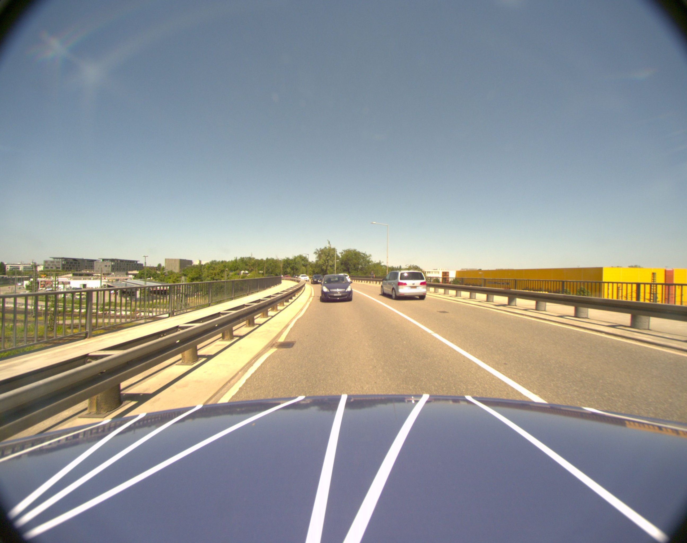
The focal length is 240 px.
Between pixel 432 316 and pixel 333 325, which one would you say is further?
pixel 432 316

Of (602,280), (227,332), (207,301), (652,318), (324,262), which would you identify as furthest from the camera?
(602,280)

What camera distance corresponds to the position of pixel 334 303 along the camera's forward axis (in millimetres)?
13024

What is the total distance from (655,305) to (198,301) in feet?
48.9

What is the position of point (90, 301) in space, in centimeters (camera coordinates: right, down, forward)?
(-531, 56, 504)

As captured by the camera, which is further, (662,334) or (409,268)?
(409,268)

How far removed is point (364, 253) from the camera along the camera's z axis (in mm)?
65098

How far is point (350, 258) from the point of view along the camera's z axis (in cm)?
6394

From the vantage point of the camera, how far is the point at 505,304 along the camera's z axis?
11229mm

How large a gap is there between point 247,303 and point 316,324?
5387mm

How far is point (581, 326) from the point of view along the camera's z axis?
6.65 meters

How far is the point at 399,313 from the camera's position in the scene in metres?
9.67

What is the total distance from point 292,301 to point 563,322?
10968 mm

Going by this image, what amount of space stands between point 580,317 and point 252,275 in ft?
254

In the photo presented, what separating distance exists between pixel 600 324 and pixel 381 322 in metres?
6.22

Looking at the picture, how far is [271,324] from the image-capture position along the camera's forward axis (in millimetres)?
7633

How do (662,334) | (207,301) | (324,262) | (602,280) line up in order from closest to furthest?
(662,334)
(207,301)
(324,262)
(602,280)

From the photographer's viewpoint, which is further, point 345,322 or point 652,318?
point 345,322

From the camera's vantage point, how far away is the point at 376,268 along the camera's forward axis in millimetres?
64349

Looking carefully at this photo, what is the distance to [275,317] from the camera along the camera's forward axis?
860 cm

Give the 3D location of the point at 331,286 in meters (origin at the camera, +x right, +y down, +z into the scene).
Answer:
(-0.70, 0.65, 12.99)

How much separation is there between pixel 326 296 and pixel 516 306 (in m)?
8.20

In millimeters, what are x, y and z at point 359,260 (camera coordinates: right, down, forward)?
(3958, -3688, 63672)
